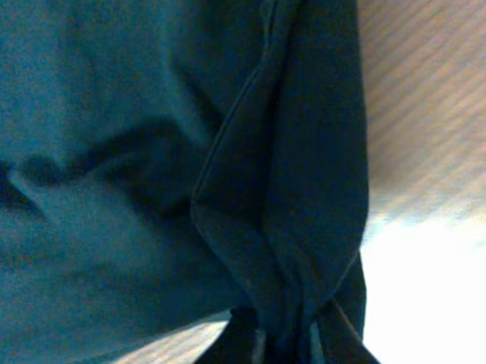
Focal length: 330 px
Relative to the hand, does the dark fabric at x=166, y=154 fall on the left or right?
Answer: Measured against the claw, the dark fabric at x=166, y=154 lies left.
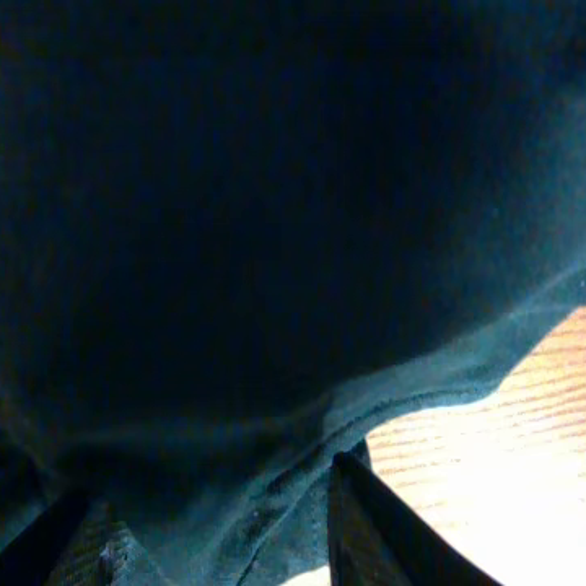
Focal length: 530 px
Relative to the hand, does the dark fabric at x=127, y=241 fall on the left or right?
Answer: Measured against the claw, the dark fabric at x=127, y=241 lies left.
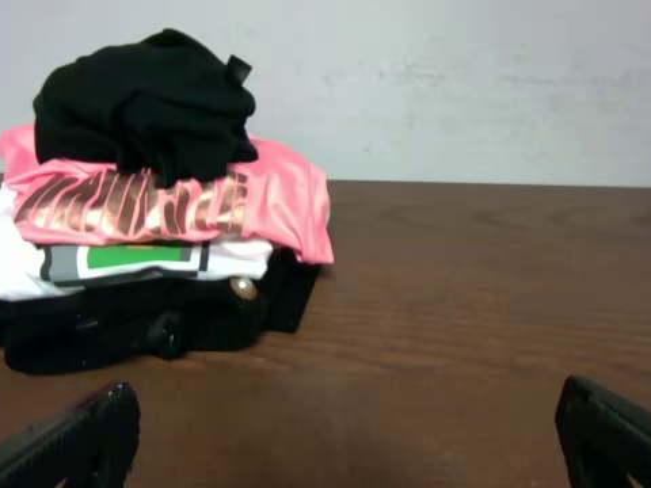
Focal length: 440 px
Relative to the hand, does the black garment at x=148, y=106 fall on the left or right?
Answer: Measured against the claw, the black garment at x=148, y=106 lies left.
